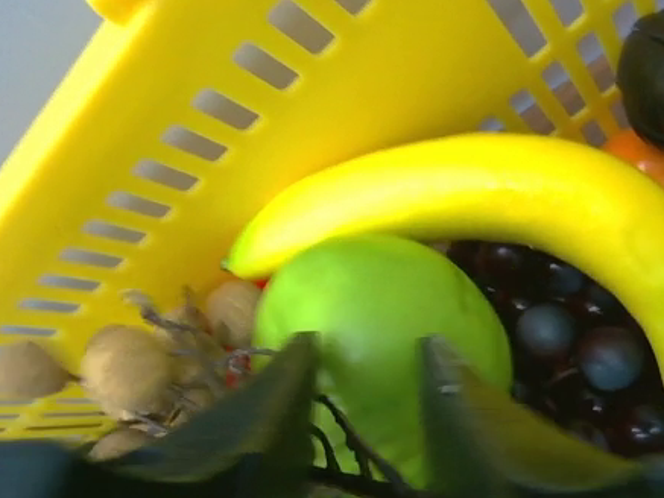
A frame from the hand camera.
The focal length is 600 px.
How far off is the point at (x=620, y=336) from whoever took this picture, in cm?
18 cm
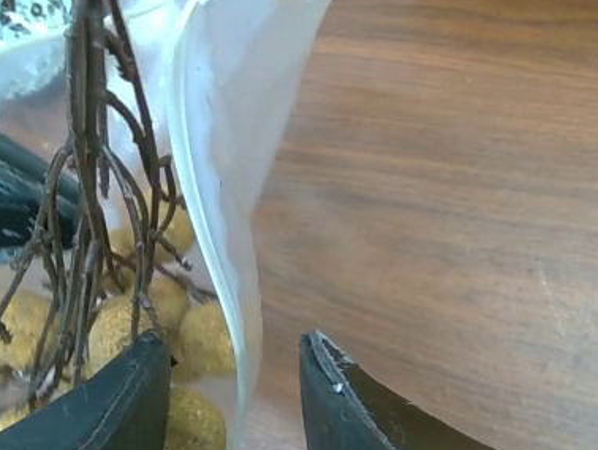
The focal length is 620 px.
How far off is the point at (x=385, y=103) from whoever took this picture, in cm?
39 cm
